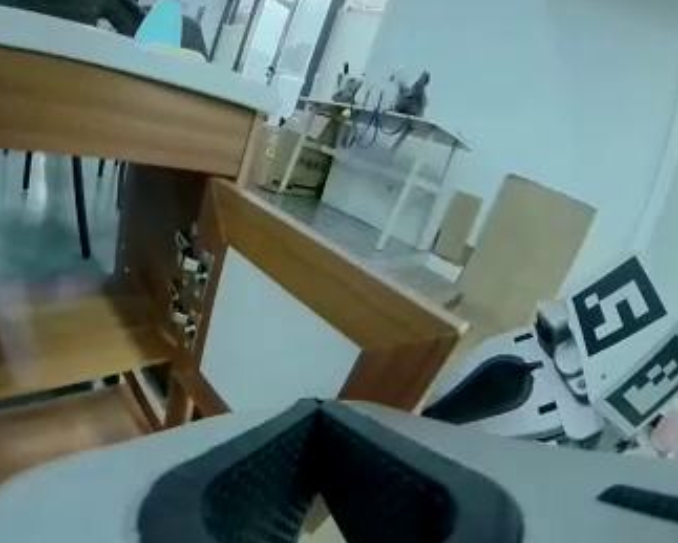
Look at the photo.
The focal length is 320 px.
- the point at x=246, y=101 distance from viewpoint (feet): 0.9
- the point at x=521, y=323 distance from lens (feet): 6.4
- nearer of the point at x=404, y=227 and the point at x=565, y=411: point at x=565, y=411
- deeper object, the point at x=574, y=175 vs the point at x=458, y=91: point at x=458, y=91
